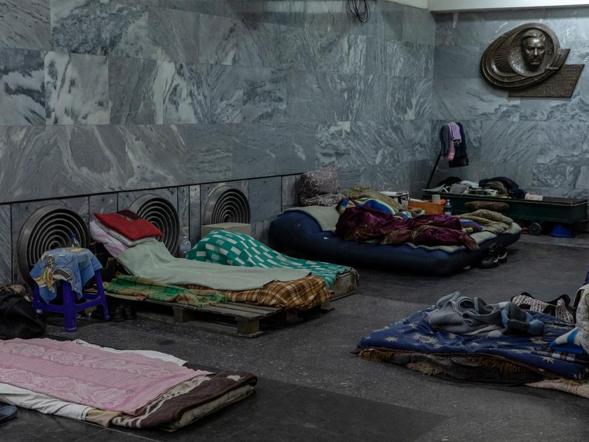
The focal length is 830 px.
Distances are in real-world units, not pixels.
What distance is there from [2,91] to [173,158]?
213 cm

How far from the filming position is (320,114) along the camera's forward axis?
35.5 ft

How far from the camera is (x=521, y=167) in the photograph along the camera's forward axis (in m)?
12.9

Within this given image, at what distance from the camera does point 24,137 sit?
23.0 feet

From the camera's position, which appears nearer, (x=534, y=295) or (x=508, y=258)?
(x=534, y=295)

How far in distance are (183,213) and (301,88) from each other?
2.63 m

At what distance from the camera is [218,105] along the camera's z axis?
357 inches

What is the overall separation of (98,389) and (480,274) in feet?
17.2

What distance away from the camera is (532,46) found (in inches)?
495

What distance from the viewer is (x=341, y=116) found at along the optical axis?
11.3 meters

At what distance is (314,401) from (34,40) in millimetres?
4011

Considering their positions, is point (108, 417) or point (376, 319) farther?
point (376, 319)

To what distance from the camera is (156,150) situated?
8.32 m

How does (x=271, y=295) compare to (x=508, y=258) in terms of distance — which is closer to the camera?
(x=271, y=295)

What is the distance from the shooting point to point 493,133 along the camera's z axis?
43.2ft

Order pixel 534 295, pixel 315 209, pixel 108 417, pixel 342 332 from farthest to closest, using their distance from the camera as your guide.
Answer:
pixel 315 209 > pixel 534 295 > pixel 342 332 > pixel 108 417

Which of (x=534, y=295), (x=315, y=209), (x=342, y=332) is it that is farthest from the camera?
(x=315, y=209)

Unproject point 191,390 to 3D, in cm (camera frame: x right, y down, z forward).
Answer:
(-60, 98, 481)

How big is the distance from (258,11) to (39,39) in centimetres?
319

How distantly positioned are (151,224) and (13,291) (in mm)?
1668

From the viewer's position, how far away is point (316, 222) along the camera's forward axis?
31.6ft

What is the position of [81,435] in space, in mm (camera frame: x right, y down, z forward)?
(-1121, 1124, 4369)

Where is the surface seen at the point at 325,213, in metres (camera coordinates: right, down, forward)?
(0.37, -0.09, 9.85)
